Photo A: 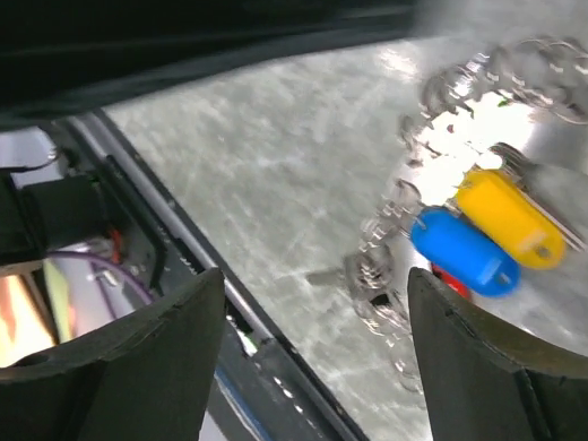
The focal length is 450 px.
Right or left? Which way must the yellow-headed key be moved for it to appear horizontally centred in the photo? left
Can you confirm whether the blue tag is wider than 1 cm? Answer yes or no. yes
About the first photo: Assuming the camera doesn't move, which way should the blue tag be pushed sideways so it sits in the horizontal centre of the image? left
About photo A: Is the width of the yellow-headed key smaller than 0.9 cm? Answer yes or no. no
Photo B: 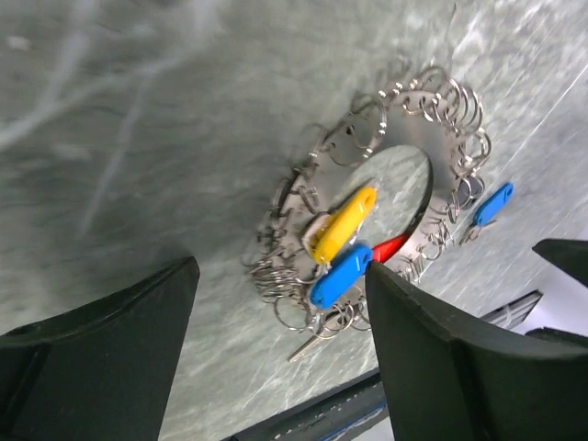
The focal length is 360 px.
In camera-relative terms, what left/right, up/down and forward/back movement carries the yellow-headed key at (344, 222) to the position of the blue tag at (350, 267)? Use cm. 0.8 to the right / 2.6 down / 2.9 forward
